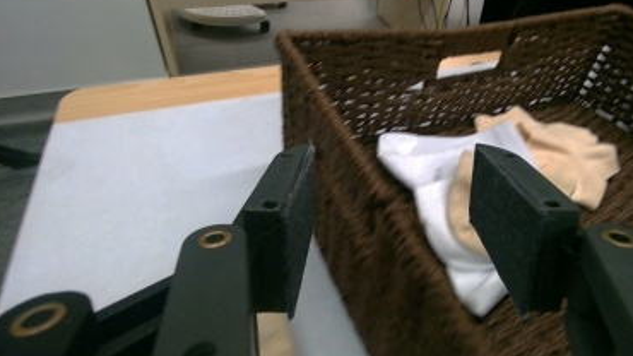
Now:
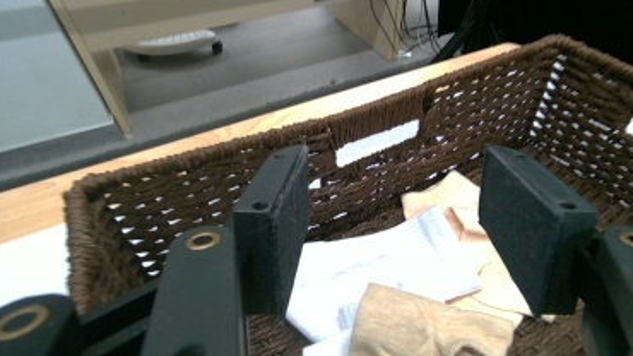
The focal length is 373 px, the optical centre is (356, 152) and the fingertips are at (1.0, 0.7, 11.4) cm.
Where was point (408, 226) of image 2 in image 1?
[482, 134]
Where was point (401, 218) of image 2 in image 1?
[473, 132]
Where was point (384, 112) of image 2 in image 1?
[481, 36]
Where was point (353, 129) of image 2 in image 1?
[457, 44]
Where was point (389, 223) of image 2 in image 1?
[464, 134]
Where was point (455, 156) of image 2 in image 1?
[520, 94]
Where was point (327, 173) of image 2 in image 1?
[429, 78]
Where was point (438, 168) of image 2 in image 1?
[505, 102]
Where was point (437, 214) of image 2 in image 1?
[509, 125]
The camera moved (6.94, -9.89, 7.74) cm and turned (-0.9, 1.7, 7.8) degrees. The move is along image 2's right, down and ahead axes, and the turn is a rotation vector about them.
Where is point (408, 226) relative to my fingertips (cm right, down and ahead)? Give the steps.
In image 1: (482, 134)
Lens distortion: small
Without the rotation = (482, 134) rotated by (0.9, -1.7, -7.8) degrees = (466, 112)
Shift in y = 112 - 226 = -114 px
Pixels from centre = 112 - 152 = -40 px
Depth = (focal length * move down - pixels from centre * move ahead) / shift = (373 * (-9.89) - (-40) * 7.74) / (-114) = (-3688.97 - (-309.6)) / (-114) = -3379.37 / (-114) = 29.6 cm
Right of the camera = (x - centre x) * depth / focal length = (408 - 356) * 29.6 / 373 = 4.1 cm
Down from the camera = (y - centre y) * depth / focal length = (226 - 152) * 29.6 / 373 = 5.9 cm
Offset = (right, down, depth) - fingertips = (4.1, 5.9, 29.6) - (1.0, 0.7, 11.4) = (3.1, 5.2, 18.2) cm
Between the fingers? no
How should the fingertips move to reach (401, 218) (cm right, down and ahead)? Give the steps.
In image 1: (473, 132)
Lens distortion: small
Without the rotation = (473, 132) rotated by (0.9, -1.7, -7.8) degrees = (457, 111)
Shift in y = 111 - 218 = -107 px
Pixels from centre = 111 - 152 = -41 px
Depth = (focal length * move down - pixels from centre * move ahead) / shift = (373 * (-9.89) - (-41) * 7.74) / (-107) = (-3688.97 - (-317.34)) / (-107) = -3371.63 / (-107) = 31.5 cm
Right of the camera = (x - centre x) * depth / focal length = (401 - 356) * 31.5 / 373 = 3.8 cm
Down from the camera = (y - centre y) * depth / focal length = (218 - 152) * 31.5 / 373 = 5.6 cm
Offset = (right, down, depth) - fingertips = (3.8, 5.6, 31.5) - (1.0, 0.7, 11.4) = (2.8, 4.9, 20.1) cm
Between the fingers? no
